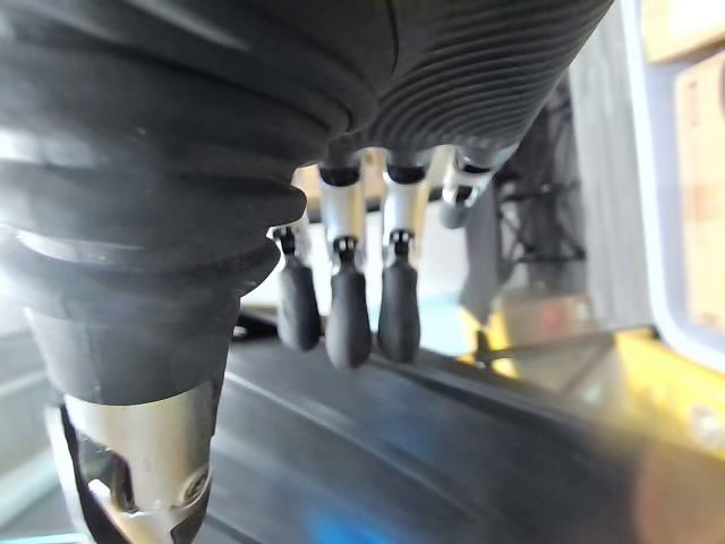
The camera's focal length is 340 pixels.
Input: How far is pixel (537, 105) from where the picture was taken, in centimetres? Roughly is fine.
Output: 7
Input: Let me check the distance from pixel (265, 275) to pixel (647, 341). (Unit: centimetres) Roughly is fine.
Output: 100
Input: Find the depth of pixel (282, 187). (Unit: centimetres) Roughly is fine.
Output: 6
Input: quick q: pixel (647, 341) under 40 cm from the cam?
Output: no
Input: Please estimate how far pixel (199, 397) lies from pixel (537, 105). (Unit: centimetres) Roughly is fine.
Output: 9
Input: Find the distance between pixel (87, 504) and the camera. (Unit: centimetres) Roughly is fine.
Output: 6
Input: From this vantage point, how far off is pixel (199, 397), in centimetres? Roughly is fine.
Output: 6
